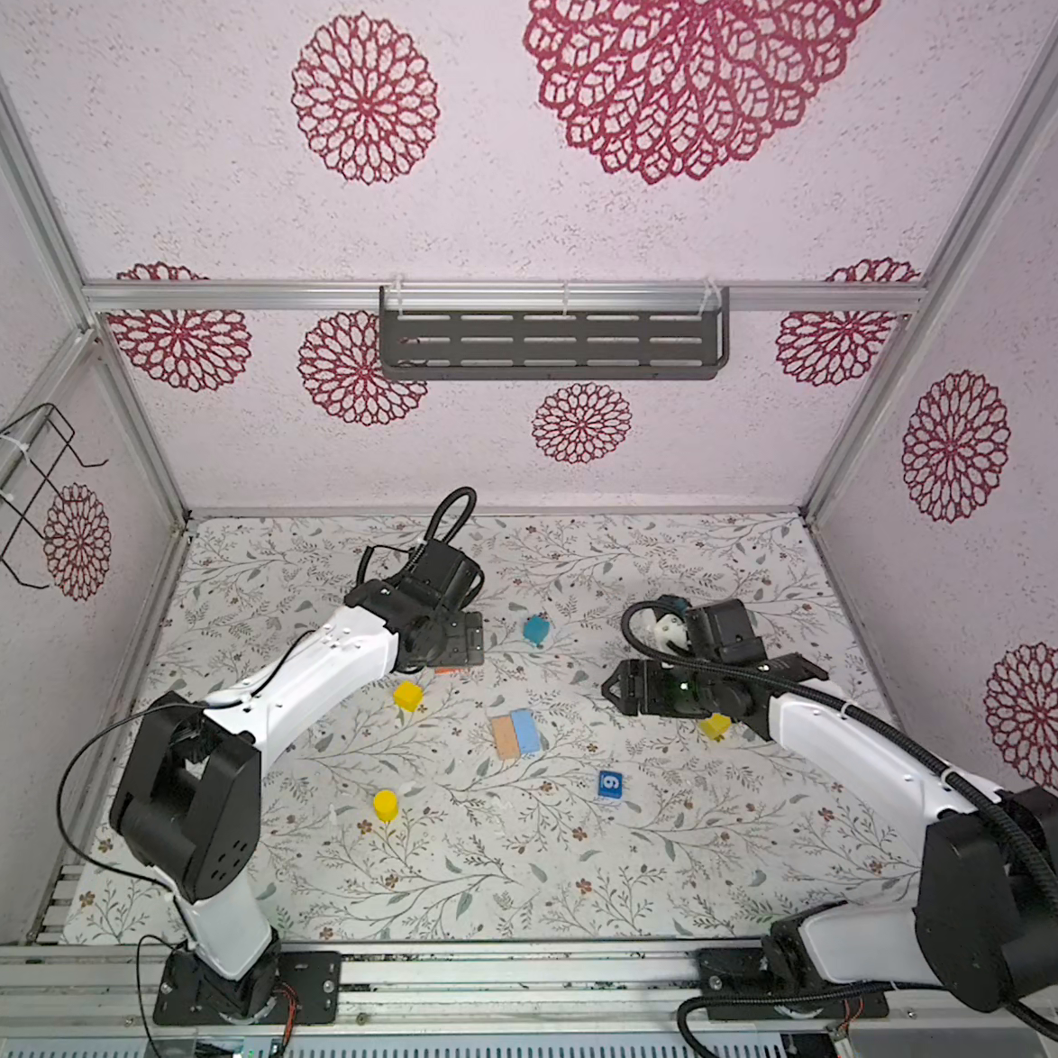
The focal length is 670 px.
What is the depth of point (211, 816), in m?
0.455
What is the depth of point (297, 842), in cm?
86.1
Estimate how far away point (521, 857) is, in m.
0.853
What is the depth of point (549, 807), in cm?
89.3
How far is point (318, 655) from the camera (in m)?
0.555
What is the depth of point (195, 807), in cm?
46.1
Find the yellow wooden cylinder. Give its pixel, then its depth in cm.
(385, 805), 86.8 cm
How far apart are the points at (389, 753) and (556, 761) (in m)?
0.234
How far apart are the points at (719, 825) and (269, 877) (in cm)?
58.2
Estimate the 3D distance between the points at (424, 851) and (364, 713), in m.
0.219
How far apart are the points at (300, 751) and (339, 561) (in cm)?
35.5
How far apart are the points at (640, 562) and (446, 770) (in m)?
0.503
